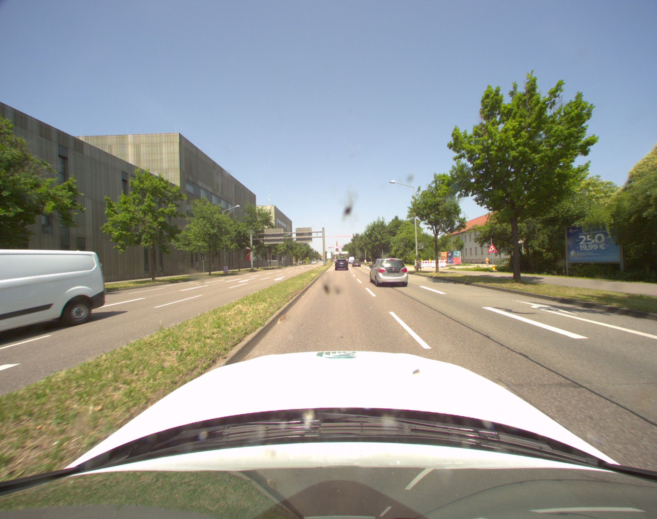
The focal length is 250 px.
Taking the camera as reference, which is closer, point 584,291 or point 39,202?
point 584,291

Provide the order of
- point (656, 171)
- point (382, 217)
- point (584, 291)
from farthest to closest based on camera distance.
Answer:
1. point (382, 217)
2. point (656, 171)
3. point (584, 291)

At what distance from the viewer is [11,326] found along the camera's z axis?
17.0 feet

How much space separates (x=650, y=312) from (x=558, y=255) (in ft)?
60.9

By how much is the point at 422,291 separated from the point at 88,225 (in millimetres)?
30773

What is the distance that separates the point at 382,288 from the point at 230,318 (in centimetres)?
869

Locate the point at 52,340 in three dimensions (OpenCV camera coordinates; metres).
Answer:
(-5.77, 1.68, 5.05)

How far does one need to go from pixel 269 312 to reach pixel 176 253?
3741cm

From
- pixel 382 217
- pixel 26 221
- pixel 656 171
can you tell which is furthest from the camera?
pixel 382 217

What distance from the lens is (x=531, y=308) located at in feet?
23.7

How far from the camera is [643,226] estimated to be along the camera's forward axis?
41.7 ft

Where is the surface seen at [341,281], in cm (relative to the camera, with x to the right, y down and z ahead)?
(53, 159, 1657)

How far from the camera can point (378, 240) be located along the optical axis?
162 feet

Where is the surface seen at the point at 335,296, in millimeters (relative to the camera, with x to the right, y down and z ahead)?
(118, 1570, 10097)

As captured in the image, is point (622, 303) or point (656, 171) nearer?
point (622, 303)

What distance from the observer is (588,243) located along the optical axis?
16829 millimetres

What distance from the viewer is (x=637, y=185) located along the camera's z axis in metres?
13.2

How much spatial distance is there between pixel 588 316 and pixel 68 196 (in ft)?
72.4

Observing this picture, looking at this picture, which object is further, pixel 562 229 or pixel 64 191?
pixel 562 229

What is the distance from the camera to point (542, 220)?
19551 mm

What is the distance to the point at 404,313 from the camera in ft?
22.1

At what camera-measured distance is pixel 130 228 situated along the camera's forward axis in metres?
22.7

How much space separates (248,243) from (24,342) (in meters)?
39.9
